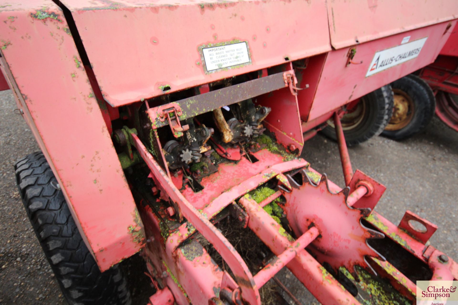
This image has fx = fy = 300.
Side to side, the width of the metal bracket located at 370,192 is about 11 centimeters.
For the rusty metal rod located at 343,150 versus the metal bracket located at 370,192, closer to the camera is the metal bracket.
